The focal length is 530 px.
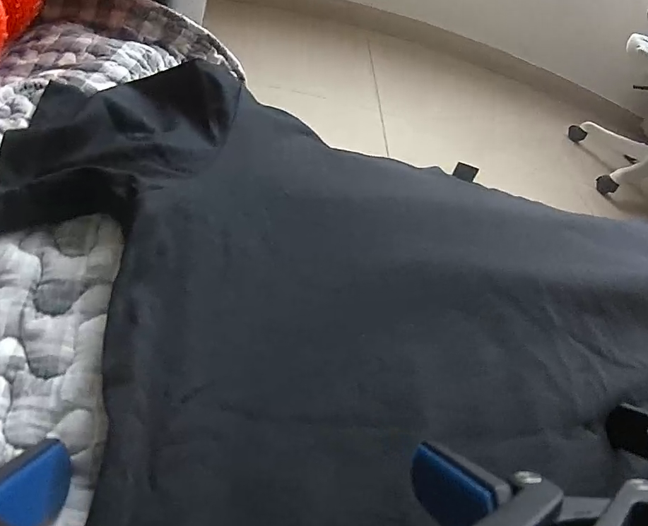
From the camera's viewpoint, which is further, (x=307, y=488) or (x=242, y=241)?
(x=242, y=241)

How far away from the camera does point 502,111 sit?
5.657ft

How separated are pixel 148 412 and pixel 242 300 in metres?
0.06

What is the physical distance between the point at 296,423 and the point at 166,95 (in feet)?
0.77

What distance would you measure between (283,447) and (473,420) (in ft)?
0.26

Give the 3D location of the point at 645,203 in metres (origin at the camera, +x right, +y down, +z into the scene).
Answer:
(1.128, -0.232, 1.592)

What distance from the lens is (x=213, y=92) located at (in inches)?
12.12

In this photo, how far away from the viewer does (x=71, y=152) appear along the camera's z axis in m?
0.25

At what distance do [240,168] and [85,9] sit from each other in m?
0.32

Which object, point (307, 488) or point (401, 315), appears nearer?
point (307, 488)

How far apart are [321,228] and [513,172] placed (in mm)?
1292

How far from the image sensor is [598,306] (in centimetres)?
26.9

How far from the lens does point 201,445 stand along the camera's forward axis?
155 mm

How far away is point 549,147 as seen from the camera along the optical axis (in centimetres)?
163.0

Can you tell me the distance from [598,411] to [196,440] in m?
0.18

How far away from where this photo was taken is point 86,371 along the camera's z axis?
163 mm

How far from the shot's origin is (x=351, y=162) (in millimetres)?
309

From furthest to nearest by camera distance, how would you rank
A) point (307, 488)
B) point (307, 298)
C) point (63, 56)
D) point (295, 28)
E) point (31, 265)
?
point (295, 28)
point (63, 56)
point (307, 298)
point (31, 265)
point (307, 488)

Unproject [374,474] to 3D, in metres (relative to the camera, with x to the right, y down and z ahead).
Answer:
(0.018, 0.070, 0.167)

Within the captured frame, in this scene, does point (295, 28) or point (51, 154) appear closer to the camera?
point (51, 154)

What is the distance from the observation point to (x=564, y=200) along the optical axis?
138.2cm

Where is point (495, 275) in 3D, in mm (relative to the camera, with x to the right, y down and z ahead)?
(88, 5, 261)

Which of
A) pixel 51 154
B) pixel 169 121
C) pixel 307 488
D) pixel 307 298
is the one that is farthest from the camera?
pixel 169 121
